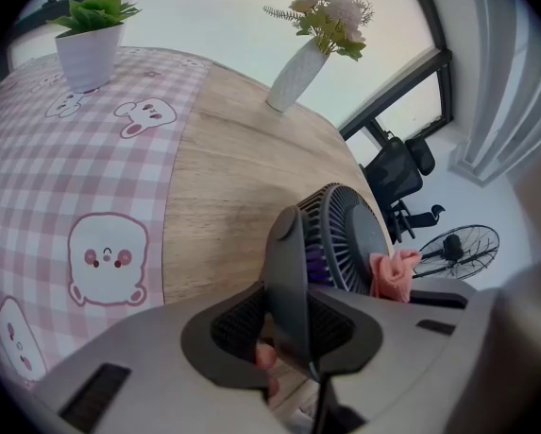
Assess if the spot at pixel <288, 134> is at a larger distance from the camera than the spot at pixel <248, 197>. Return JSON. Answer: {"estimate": true}
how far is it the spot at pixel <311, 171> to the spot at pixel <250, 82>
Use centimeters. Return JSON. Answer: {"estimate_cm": 33.1}
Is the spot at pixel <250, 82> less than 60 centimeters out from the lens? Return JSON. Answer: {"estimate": true}
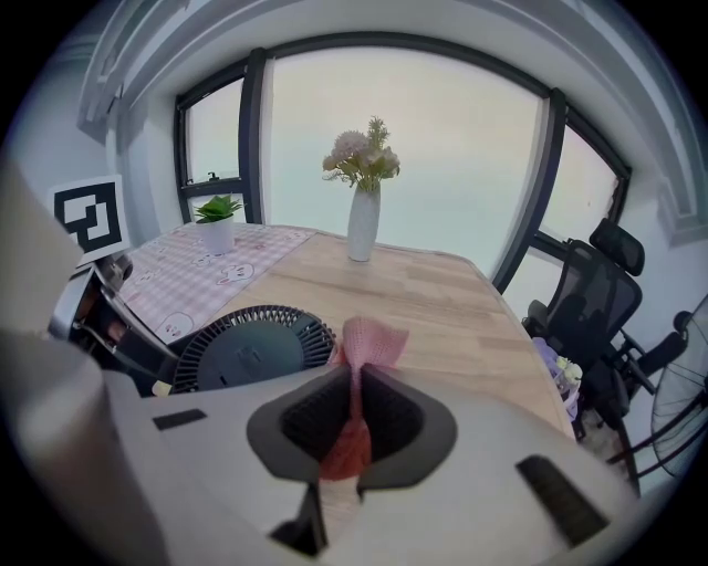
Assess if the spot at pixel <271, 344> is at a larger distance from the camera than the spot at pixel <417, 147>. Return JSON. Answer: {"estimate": false}
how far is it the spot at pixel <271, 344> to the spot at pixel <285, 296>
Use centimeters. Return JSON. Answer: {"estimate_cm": 18.8}
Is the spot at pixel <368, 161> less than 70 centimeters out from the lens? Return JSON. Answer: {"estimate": true}
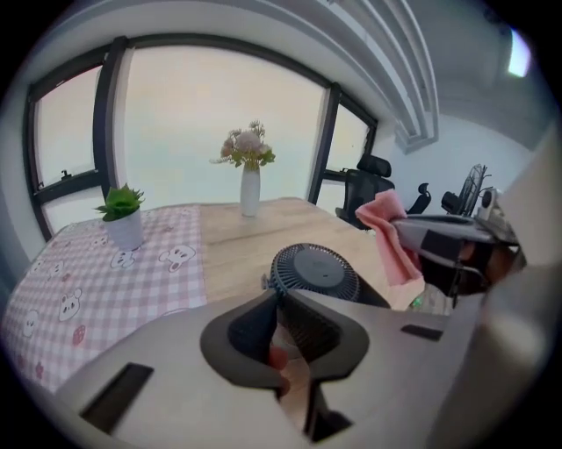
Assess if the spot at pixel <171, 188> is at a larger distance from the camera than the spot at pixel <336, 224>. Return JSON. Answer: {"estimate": true}
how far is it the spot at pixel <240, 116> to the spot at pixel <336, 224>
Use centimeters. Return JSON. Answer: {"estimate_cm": 94.4}
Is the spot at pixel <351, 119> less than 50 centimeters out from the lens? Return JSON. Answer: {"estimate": false}
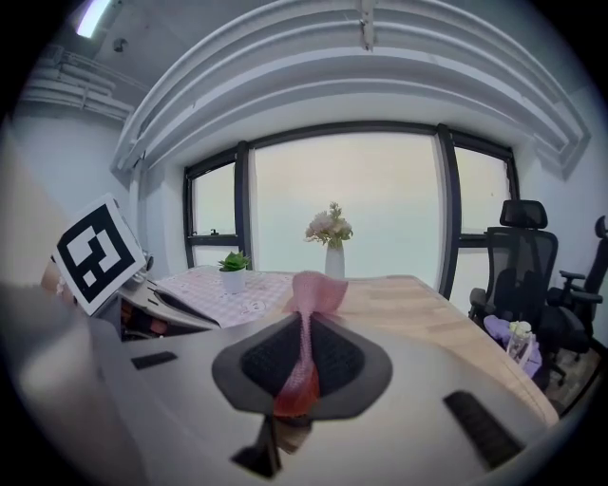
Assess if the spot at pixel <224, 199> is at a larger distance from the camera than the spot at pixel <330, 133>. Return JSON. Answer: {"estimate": true}
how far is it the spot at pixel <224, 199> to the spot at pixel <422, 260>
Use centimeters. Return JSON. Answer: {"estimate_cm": 185.8}
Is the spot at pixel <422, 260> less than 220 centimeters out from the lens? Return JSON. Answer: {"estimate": true}
